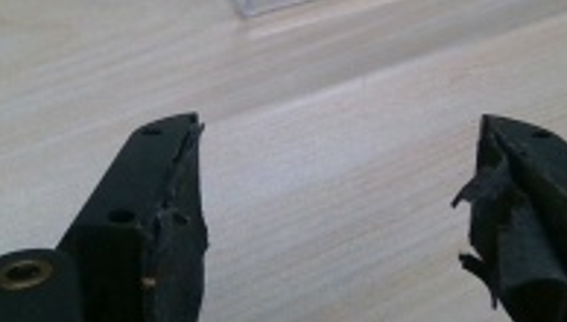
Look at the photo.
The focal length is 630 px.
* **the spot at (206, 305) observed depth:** 14.4 cm
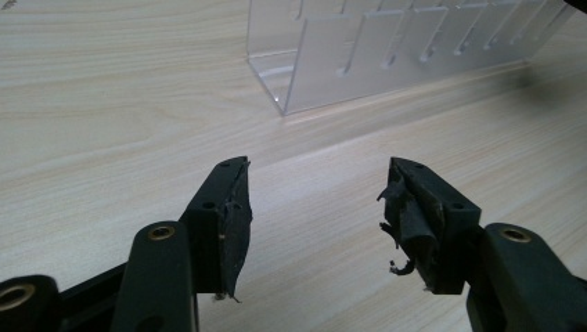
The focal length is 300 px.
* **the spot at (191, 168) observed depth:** 16.5 cm
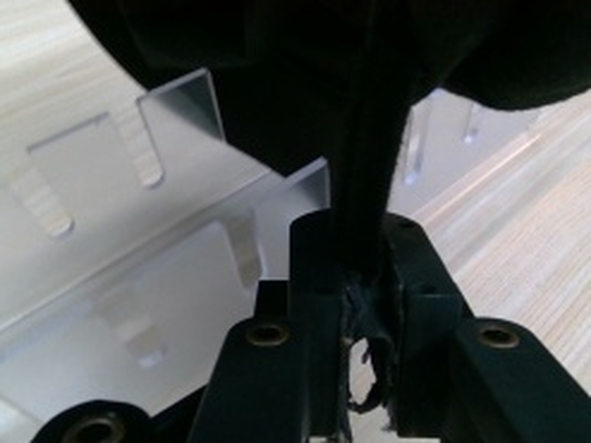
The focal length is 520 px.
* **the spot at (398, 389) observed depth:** 8.2 cm
